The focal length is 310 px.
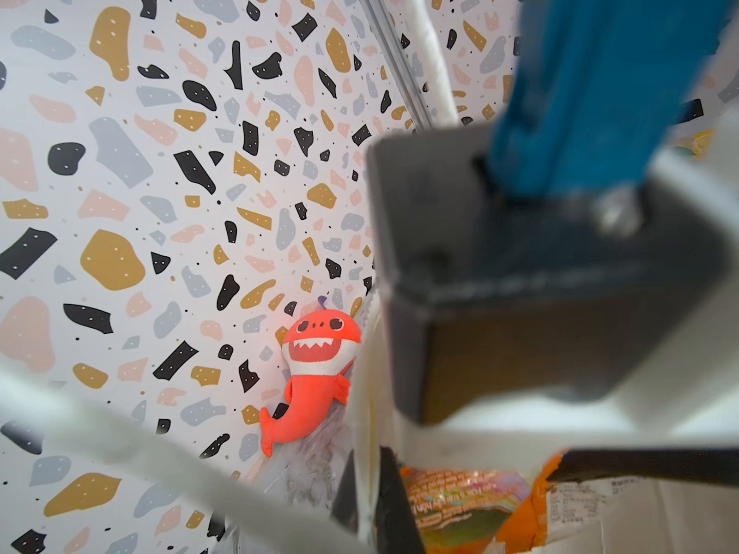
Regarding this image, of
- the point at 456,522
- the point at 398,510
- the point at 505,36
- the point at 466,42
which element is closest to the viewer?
the point at 398,510

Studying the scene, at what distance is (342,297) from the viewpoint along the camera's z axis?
0.618m

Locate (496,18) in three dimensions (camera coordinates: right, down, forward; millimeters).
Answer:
(228, -429, 566)

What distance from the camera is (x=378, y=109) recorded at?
672 millimetres

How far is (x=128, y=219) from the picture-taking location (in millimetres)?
388

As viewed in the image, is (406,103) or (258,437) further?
(406,103)

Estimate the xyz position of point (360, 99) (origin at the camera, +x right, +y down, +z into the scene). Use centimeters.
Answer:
(-1.7, -33.1, 63.7)

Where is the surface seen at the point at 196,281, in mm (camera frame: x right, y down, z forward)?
(-241, 7, 439)

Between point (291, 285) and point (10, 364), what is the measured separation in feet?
1.072

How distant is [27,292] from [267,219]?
0.281 metres

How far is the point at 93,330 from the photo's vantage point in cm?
36.4

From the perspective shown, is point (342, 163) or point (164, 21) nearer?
point (164, 21)

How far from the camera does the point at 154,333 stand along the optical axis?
405 millimetres

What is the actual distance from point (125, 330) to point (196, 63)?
34.3cm

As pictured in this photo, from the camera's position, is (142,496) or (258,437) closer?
(142,496)

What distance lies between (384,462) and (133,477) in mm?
475

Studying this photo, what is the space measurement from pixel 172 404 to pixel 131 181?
273 millimetres

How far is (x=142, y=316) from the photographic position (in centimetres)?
39.6

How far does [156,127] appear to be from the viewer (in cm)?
40.8

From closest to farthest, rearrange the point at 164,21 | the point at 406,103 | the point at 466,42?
the point at 164,21
the point at 466,42
the point at 406,103

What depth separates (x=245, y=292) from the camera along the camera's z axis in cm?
48.6

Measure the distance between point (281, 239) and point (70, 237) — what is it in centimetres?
25.5

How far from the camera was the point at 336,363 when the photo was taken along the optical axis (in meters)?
0.464
